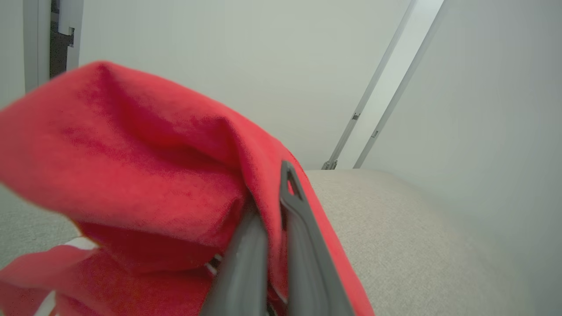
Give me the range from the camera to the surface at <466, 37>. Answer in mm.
642 millimetres.
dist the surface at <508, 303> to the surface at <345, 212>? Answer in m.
0.309 metres.
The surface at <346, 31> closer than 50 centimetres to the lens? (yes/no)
No.
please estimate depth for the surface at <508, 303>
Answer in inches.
13.2 inches.
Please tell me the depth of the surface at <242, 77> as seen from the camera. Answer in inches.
24.0 inches.
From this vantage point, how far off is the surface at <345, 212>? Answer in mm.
409 millimetres.
